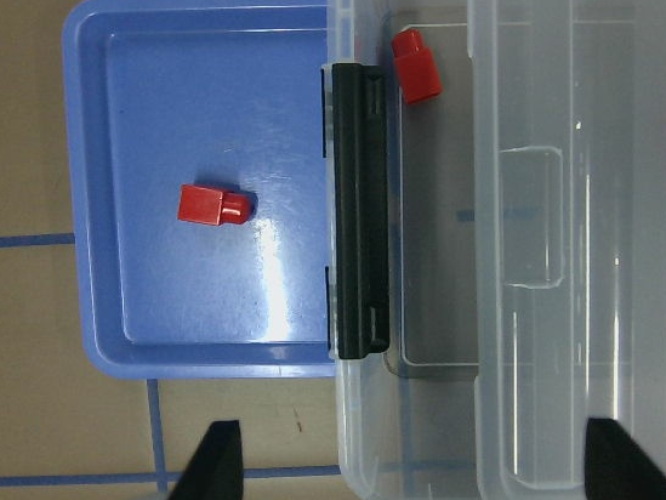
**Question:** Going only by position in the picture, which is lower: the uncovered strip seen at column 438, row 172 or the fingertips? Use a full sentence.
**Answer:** In the picture, the fingertips appear lower than the uncovered strip seen at column 438, row 172.

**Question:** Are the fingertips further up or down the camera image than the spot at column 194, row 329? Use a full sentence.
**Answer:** The fingertips are further down in the camera image.

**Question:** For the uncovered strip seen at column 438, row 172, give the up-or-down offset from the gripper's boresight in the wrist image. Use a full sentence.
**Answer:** Looking through the wrist camera, the vertical separation between the gripper's forward line and the uncovered strip seen at column 438, row 172 is 6.6 centimetres up.

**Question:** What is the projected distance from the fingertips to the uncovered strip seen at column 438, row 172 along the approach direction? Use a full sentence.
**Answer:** Along where the gripper points, the separation between its tips and the uncovered strip seen at column 438, row 172 is 35.0 centimetres.

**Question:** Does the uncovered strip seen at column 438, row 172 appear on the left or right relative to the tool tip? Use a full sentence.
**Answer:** To grasp the uncovered strip seen at column 438, row 172, the jaws have to slide right.

